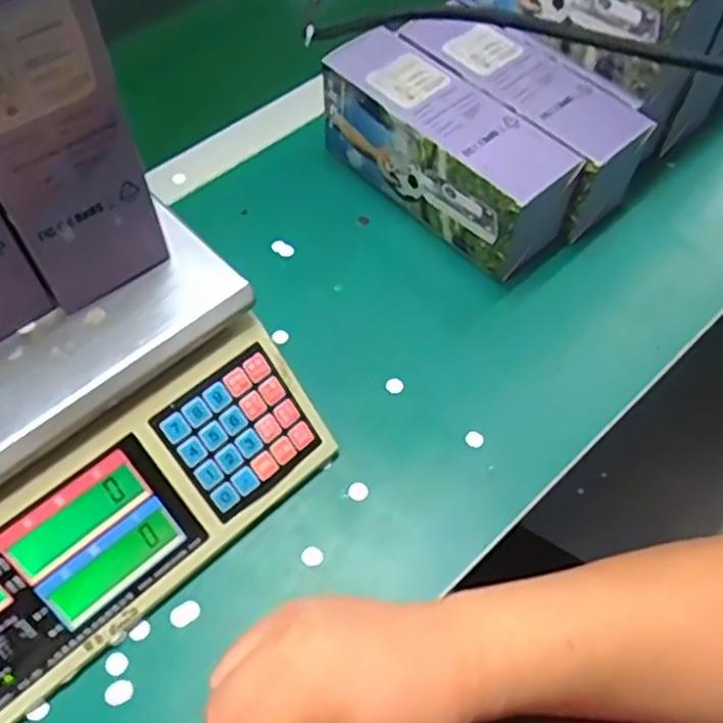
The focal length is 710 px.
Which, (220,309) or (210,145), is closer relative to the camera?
(220,309)

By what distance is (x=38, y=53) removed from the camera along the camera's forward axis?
273 millimetres

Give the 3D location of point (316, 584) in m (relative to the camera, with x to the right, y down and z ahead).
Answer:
(-0.026, 0.125, 0.401)

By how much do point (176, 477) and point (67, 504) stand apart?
2.19 inches

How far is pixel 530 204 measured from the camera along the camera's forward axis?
20.42 inches

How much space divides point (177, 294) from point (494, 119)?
0.253 metres

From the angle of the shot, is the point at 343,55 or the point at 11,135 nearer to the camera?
the point at 11,135

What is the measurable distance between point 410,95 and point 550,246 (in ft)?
0.507

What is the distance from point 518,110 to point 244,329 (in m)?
0.251

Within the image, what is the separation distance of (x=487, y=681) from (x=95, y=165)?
0.298 meters

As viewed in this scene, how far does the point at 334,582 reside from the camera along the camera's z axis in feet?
1.328

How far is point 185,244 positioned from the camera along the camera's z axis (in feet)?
1.311

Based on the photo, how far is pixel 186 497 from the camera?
15.45 inches

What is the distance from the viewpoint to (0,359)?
0.362 meters

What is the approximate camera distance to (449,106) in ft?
1.648

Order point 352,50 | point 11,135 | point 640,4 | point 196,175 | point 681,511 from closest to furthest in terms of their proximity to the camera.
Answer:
point 11,135
point 640,4
point 352,50
point 196,175
point 681,511

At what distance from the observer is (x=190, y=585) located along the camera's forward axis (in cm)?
39.9

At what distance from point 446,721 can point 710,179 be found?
529mm

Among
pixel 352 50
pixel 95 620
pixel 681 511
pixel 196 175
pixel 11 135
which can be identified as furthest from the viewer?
pixel 681 511

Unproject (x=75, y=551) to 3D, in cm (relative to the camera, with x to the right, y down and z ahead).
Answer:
(-14.7, 9.8, 36.7)

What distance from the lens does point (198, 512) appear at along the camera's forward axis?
0.396 m

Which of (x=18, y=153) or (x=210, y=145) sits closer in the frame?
(x=18, y=153)

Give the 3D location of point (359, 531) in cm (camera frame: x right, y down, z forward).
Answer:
(-0.1, 10.1, 42.2)
